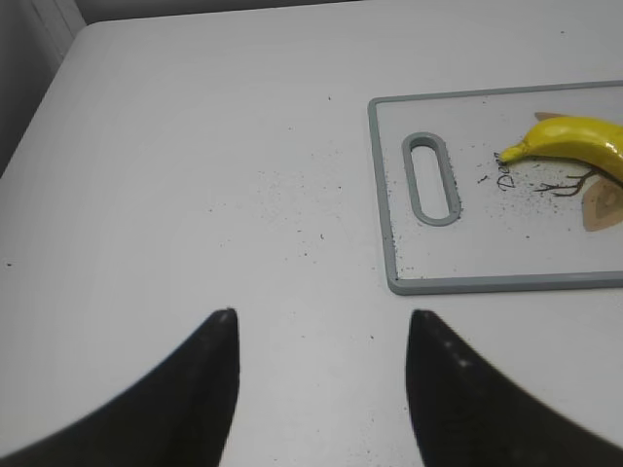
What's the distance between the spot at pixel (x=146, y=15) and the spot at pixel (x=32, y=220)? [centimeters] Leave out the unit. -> 36.3
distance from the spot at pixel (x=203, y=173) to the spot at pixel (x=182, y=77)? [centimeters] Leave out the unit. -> 16.1
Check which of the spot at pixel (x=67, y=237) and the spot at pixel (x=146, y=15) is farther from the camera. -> spot at pixel (x=146, y=15)
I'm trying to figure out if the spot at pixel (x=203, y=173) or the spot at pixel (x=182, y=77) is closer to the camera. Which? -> spot at pixel (x=203, y=173)
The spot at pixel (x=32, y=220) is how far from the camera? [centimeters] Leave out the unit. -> 44.1
